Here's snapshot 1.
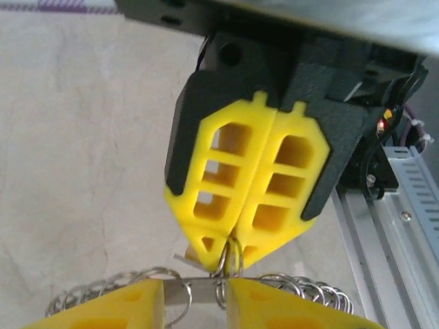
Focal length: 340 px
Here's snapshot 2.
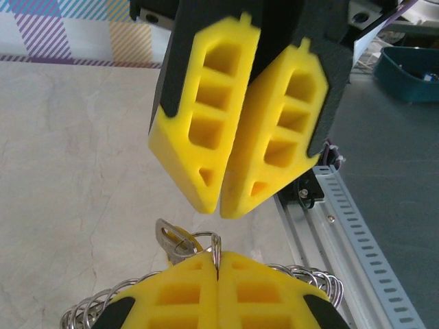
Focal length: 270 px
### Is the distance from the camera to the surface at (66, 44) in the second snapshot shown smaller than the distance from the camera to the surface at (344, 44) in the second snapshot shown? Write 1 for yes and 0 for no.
0

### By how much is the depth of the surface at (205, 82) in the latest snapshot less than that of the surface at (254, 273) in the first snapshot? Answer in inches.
9.5

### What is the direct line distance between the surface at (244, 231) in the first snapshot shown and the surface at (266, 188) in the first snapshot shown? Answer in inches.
0.6

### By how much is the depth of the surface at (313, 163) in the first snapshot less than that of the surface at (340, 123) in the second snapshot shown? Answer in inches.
17.5

